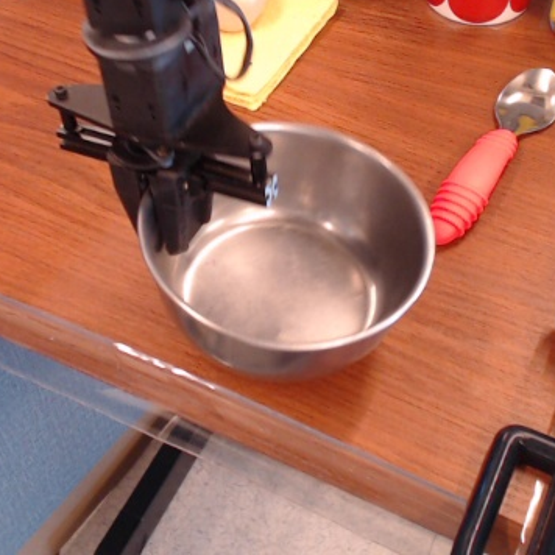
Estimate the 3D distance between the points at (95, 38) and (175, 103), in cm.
3.9
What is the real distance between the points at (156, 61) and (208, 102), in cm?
4.4
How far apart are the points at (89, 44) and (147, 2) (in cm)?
2.9
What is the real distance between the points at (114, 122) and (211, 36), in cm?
5.2
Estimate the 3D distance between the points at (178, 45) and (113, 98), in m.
0.041
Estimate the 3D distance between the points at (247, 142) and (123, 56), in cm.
5.8
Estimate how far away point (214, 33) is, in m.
0.375
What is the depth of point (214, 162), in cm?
38.3
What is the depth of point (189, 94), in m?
0.369
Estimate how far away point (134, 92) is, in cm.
35.9
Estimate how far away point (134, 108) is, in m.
0.365
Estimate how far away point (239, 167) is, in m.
0.379
